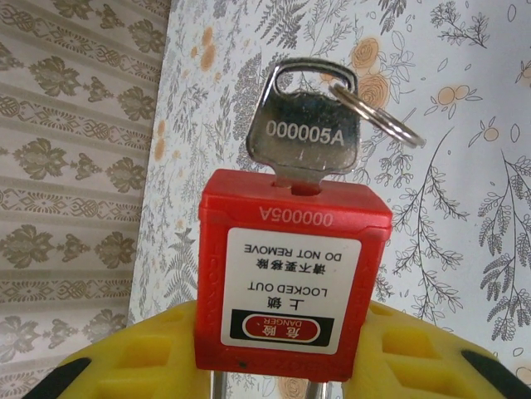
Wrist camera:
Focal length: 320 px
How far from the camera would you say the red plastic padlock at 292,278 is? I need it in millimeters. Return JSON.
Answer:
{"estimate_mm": 67}
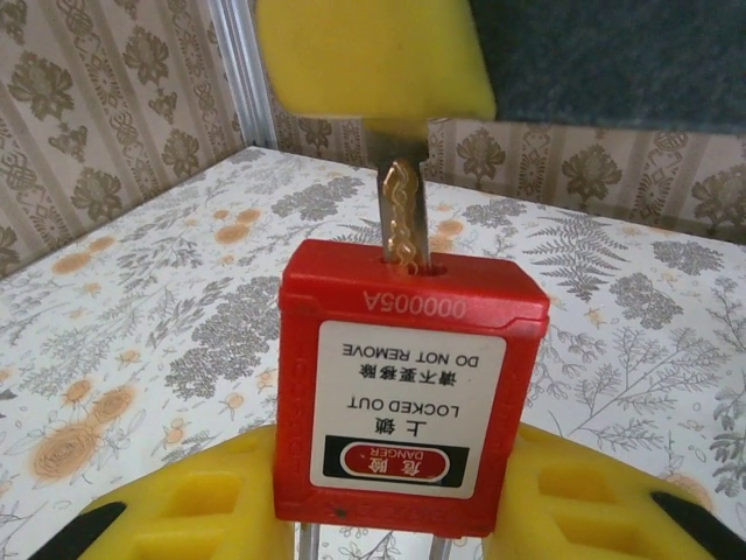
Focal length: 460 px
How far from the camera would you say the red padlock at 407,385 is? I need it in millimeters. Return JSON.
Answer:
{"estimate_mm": 67}
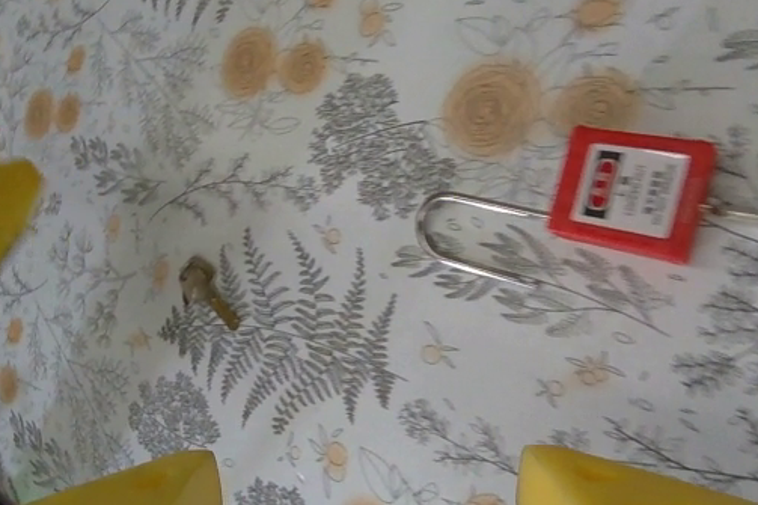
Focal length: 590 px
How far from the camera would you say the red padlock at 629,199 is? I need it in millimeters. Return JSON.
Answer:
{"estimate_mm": 191}
